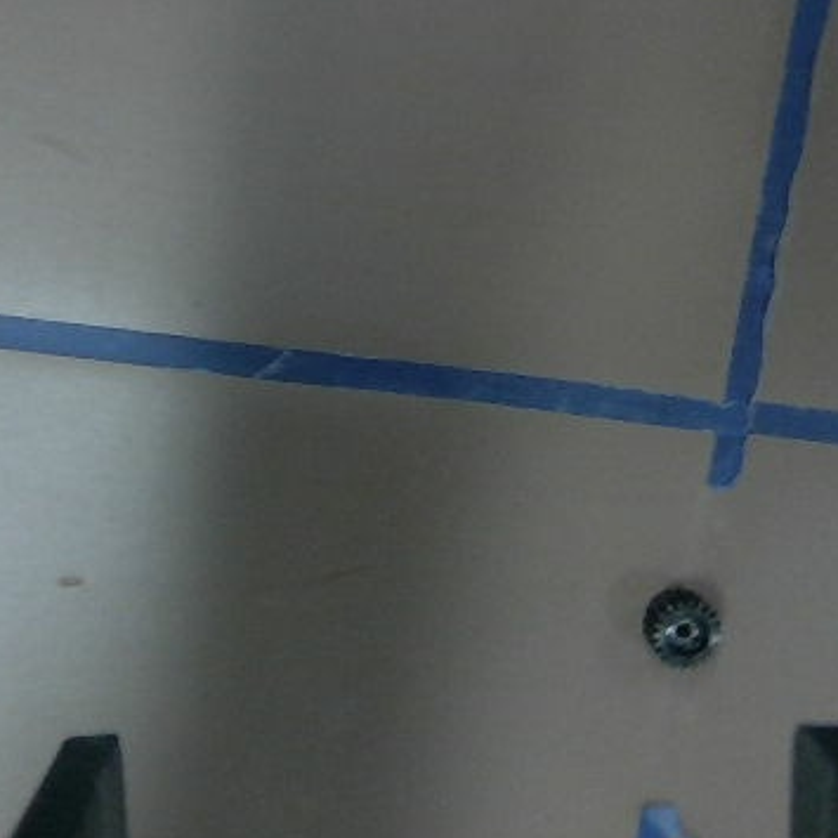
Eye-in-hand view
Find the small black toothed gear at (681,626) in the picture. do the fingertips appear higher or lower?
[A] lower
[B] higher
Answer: A
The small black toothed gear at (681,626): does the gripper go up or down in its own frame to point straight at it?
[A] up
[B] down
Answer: B
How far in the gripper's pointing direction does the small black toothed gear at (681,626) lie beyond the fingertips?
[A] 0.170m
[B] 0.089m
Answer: A
